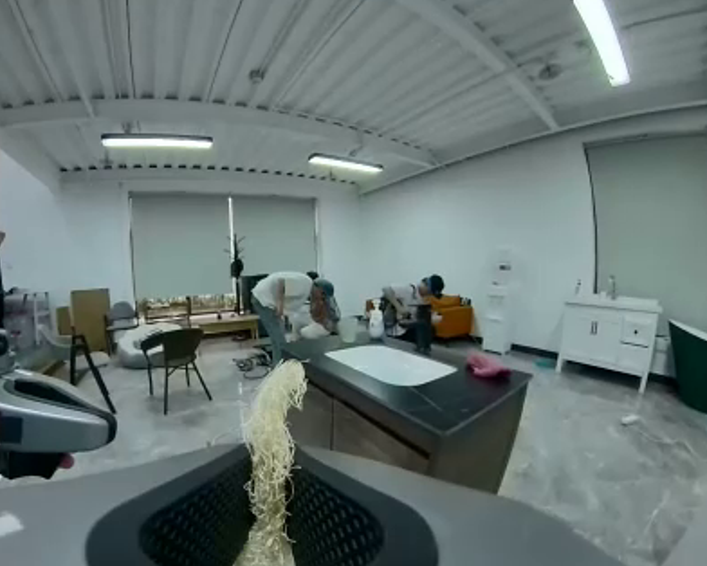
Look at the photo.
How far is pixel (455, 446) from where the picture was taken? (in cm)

Roughly 53.1 cm from the viewpoint.

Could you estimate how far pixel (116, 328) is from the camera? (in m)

It's 2.810 m away.

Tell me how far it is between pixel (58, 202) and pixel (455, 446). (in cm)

Straight line: 538.3 cm.

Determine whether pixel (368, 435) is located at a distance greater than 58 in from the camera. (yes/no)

No.

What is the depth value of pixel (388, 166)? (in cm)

Around 492.2 cm.

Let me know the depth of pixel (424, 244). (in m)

Around 4.847 m.

